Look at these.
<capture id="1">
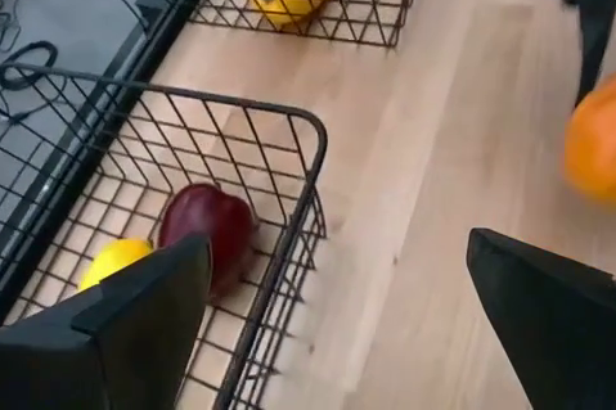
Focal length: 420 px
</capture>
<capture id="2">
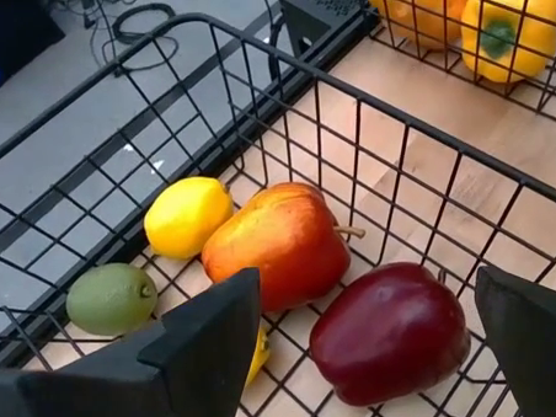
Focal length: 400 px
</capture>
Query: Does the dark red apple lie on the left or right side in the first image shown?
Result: left
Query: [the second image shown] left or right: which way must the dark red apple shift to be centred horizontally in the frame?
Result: left
